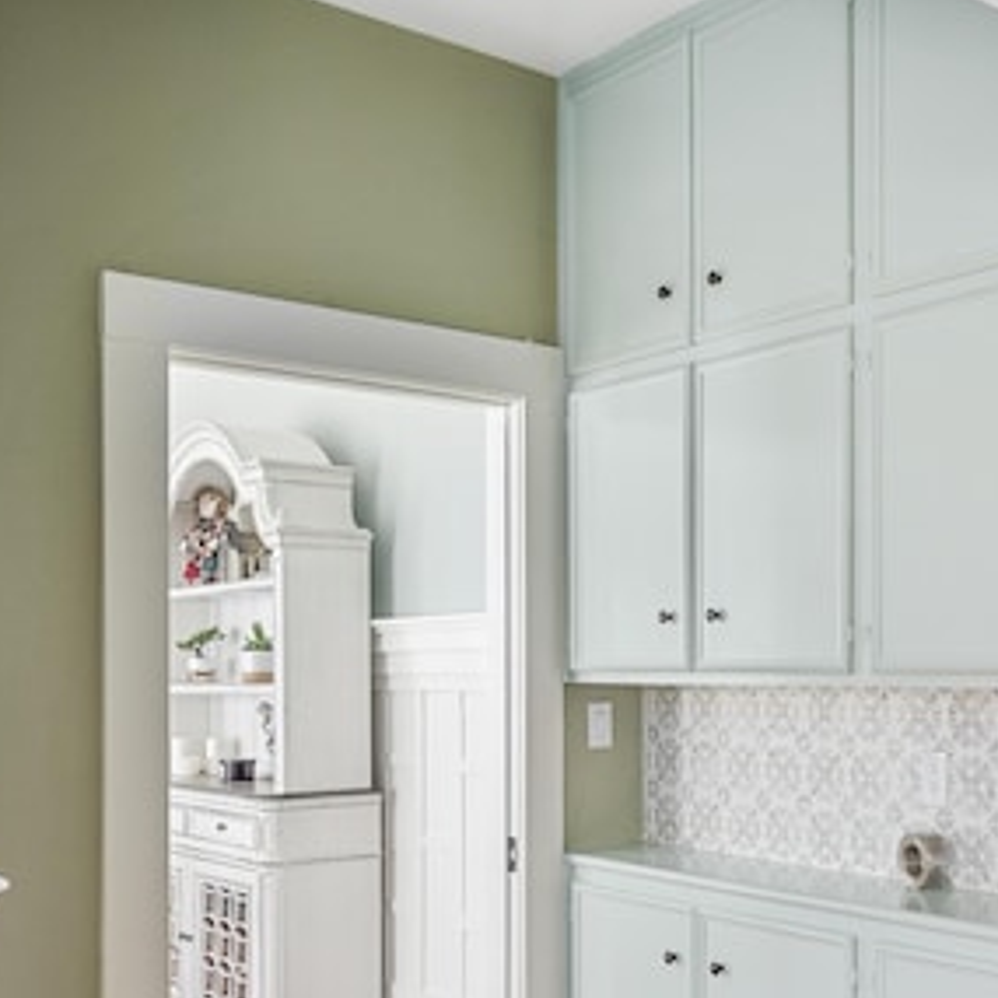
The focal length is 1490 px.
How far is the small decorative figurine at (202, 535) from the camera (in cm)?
584.4
